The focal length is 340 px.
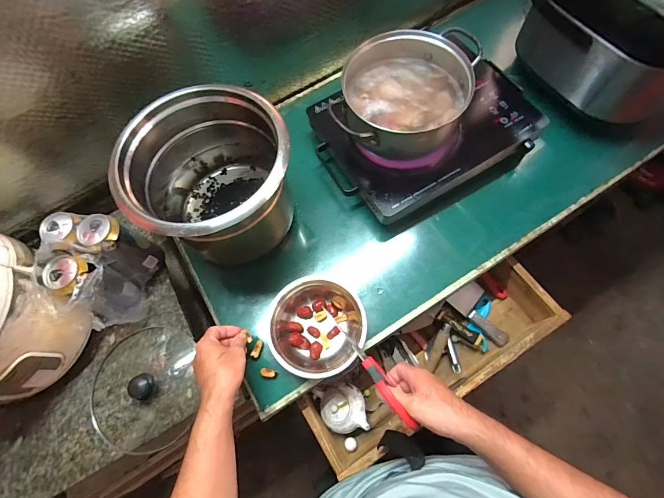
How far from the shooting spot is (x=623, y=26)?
58.9 centimetres

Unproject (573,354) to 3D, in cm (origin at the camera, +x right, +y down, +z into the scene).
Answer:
(99.9, 43.6, 140.7)

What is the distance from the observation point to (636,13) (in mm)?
562

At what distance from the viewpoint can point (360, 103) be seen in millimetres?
632

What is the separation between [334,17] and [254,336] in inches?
27.75

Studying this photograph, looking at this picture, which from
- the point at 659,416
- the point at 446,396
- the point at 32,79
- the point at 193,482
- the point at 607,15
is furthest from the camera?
the point at 659,416

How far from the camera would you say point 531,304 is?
72.1 centimetres

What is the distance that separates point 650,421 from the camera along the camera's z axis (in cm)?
133.3

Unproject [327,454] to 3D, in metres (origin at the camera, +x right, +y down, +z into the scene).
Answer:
(-0.009, 0.361, 0.597)

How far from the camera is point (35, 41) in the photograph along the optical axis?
50.1 cm

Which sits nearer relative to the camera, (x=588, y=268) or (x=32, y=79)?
(x=32, y=79)

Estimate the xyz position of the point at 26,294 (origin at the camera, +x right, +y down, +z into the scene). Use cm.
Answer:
(-46.5, 6.9, 51.8)

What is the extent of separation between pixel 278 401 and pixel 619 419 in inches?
59.26

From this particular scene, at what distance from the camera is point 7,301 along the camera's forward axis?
1.606ft

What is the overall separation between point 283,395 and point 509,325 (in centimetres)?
52.3

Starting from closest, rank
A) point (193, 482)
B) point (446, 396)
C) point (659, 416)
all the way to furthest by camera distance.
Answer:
point (193, 482) → point (446, 396) → point (659, 416)

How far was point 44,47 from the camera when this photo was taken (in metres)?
0.512

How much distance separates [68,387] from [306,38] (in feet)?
2.842

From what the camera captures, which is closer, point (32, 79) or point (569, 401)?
point (32, 79)

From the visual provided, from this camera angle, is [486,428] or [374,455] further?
[374,455]

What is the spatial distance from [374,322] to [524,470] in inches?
11.79

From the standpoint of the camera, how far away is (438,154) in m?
0.669

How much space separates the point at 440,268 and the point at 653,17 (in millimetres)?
528
